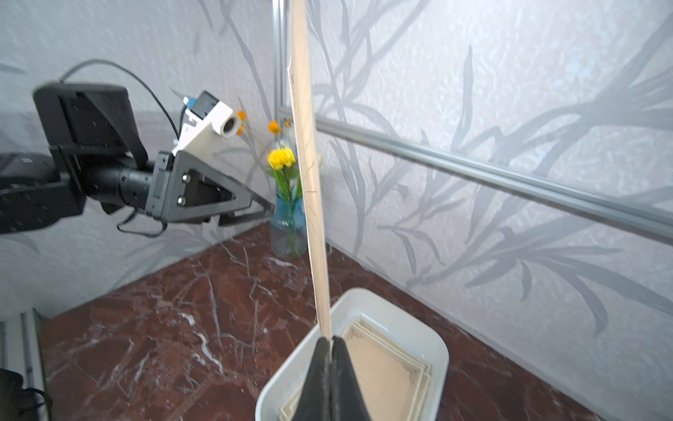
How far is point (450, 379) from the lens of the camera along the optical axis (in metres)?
0.515

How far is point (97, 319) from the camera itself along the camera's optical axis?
1.811 feet

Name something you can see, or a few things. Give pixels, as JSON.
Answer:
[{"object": "blue glass vase", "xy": [288, 225]}]

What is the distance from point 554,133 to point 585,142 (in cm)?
4.5

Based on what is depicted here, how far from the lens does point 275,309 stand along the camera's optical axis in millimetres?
617

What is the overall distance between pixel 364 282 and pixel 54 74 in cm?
82.9

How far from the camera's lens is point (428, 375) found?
505 mm

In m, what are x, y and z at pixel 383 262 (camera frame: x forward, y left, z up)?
(0.782, -0.182, -0.156)

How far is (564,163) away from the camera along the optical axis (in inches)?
17.35

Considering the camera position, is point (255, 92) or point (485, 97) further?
point (255, 92)

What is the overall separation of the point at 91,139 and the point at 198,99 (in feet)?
0.363

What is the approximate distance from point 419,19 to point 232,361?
794 millimetres

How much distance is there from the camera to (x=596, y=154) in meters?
0.412

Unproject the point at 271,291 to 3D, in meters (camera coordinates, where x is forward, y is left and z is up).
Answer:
(0.665, 0.162, -0.208)

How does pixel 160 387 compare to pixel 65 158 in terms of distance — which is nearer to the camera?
pixel 65 158

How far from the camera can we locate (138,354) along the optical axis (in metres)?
0.497

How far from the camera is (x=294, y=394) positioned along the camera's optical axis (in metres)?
0.459

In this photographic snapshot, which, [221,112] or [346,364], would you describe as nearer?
[346,364]
